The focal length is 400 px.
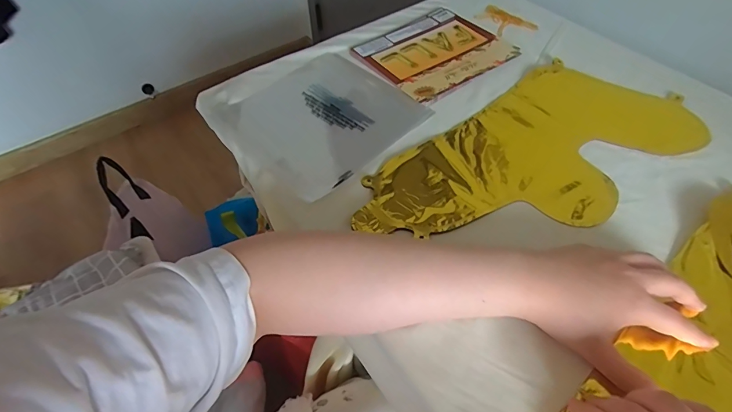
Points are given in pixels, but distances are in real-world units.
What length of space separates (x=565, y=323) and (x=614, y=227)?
15.4cm

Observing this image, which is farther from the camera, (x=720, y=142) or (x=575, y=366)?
(x=720, y=142)

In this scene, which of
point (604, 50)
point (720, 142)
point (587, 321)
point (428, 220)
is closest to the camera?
point (587, 321)

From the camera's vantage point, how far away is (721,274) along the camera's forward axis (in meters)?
0.36

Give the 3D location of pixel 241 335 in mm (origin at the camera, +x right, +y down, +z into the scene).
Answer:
(-95, 99, 305)

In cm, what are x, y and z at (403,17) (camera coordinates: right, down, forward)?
(6.5, -32.6, 69.4)

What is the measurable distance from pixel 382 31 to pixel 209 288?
1.693ft

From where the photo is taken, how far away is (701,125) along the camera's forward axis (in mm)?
485

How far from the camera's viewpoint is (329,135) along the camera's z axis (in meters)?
0.49

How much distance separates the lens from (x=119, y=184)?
3.371 ft

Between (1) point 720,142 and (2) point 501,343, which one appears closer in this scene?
(2) point 501,343

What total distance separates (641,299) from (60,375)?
0.39m

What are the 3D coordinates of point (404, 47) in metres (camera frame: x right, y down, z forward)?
(0.059, -0.242, 0.610)

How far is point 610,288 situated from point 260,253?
0.28m

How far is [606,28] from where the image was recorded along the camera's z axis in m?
0.81

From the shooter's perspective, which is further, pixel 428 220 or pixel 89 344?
pixel 428 220

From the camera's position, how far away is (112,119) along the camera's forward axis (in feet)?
5.49

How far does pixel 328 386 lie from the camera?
0.58 m

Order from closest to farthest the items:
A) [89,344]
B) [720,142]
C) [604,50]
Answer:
[89,344], [720,142], [604,50]

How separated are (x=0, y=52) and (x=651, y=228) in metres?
1.82

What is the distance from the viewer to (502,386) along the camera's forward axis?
316mm

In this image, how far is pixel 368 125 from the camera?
511mm

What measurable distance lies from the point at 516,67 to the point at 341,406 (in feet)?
1.72
